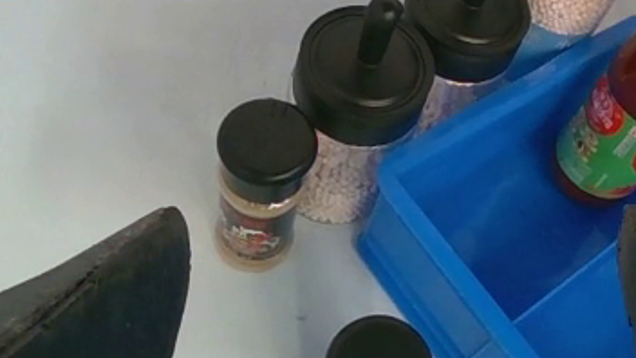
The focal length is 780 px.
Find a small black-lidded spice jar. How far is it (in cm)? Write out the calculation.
Location: (264, 140)
Edges: (221, 185), (300, 185)
Span in pixels = 300 - 221 = 79 px
Physical span ≈ 3.3 cm
Depth = focal length × physical span / span in pixels = 780 × 3.3 / 79 = 32.6 cm
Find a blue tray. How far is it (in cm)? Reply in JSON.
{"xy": [488, 254], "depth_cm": 42.7}
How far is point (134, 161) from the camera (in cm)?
41.2
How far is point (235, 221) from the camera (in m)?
0.35
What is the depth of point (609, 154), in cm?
39.7
